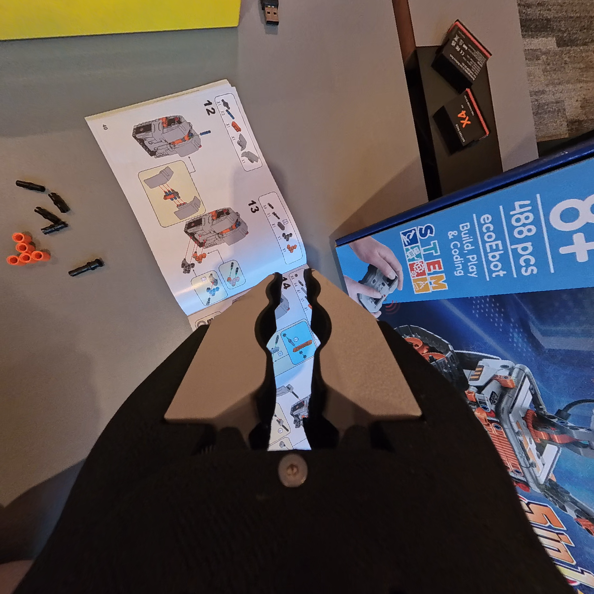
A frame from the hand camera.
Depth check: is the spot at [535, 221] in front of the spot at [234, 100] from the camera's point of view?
Yes.

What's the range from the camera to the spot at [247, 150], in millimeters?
Close to 235 mm.

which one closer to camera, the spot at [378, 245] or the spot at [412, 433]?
The spot at [412, 433] sits closer.

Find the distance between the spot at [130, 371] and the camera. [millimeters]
Close to 220 mm.

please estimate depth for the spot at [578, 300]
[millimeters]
It's about 126 mm away.

